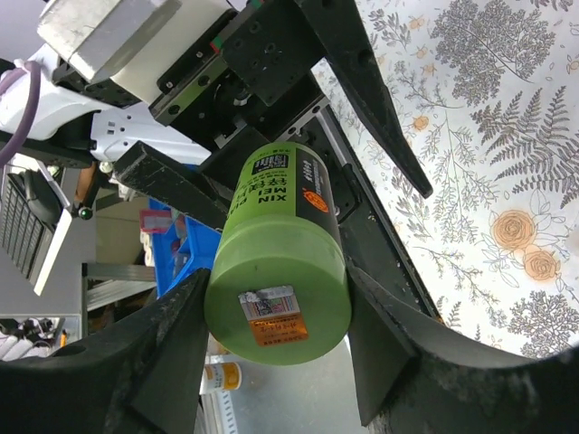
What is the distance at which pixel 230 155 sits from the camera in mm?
228

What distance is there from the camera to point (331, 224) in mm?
149

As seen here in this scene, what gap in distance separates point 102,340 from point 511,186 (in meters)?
0.41

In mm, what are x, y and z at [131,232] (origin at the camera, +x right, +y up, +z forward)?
(-1091, -110, 2670)

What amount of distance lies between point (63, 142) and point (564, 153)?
1.756 feet

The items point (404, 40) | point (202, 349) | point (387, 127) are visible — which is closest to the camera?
point (202, 349)

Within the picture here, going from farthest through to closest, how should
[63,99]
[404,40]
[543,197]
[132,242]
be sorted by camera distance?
[132,242] → [404,40] → [543,197] → [63,99]

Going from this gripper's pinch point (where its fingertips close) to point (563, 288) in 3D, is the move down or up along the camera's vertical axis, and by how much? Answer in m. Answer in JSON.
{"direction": "down", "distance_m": 0.044}

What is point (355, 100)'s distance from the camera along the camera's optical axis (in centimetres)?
19.3

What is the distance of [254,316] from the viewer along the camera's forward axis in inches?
5.03

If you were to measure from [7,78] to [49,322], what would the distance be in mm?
2873

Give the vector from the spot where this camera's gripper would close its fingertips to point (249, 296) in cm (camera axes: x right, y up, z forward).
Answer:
(-0.9, -0.5, -2.5)

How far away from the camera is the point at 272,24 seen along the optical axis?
6.83 inches

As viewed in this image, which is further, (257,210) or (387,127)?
(387,127)

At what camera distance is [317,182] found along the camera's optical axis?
0.17 meters

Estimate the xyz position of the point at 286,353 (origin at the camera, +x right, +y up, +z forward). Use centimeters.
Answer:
(-0.1, -4.8, 13.5)

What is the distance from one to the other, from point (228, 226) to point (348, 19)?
105mm

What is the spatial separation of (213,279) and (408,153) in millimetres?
127

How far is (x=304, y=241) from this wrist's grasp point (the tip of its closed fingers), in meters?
0.03

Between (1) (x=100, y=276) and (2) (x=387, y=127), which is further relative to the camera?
(1) (x=100, y=276)

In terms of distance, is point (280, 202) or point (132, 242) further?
point (132, 242)

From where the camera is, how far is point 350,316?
0.419 feet

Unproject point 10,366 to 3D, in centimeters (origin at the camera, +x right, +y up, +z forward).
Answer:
(-3.2, -1.7, 4.3)

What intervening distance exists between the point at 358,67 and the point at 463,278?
31.2 centimetres

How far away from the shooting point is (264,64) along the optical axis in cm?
18.6

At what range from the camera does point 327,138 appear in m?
0.61

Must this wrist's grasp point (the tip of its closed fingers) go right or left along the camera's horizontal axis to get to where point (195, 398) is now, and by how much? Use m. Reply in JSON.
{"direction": "left", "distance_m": 0.025}
